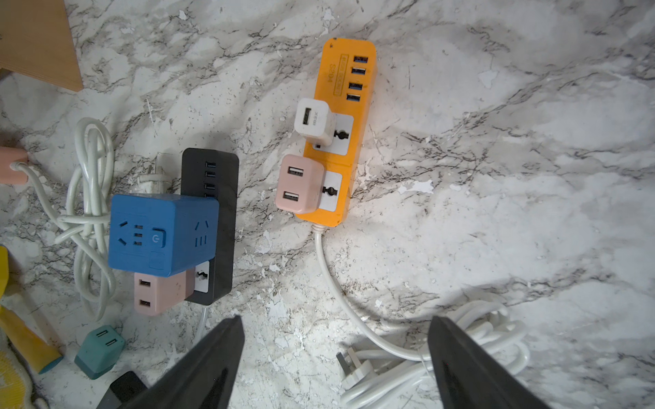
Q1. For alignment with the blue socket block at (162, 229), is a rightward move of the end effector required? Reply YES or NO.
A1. NO.

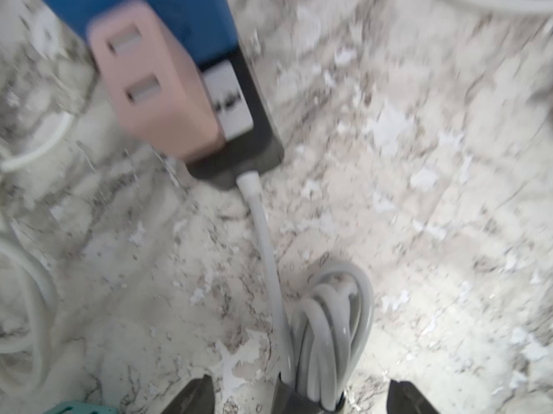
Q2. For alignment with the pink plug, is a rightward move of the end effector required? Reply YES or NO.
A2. NO.

